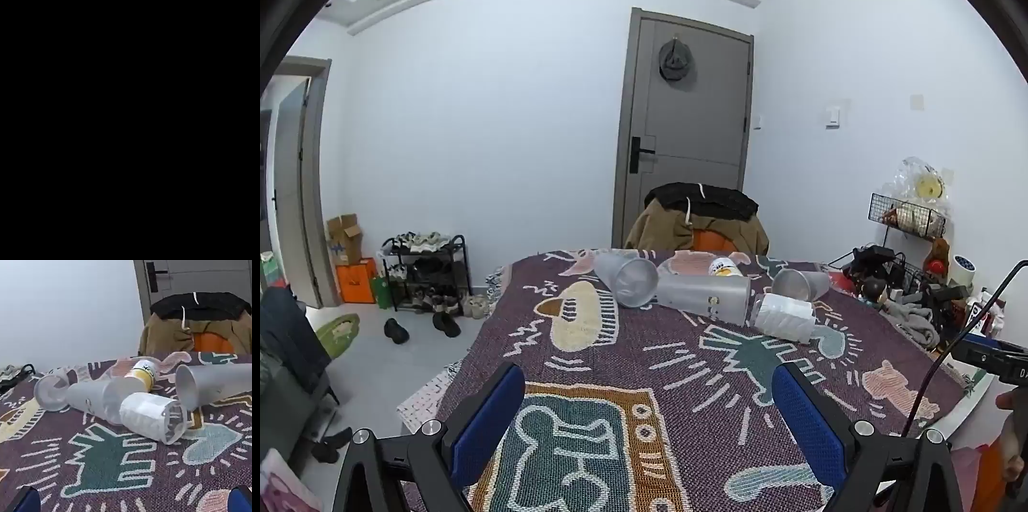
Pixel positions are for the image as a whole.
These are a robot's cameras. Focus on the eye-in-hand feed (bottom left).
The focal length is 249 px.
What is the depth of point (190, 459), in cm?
34.7
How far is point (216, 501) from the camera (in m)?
0.270
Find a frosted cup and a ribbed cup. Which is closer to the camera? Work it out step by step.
Frosted cup: at (220, 383), depth ≈ 43.0 cm
Ribbed cup: at (152, 417), depth ≈ 36.5 cm
Comparison: 36.5 < 43.0
Answer: ribbed cup
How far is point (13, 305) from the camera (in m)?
1.779
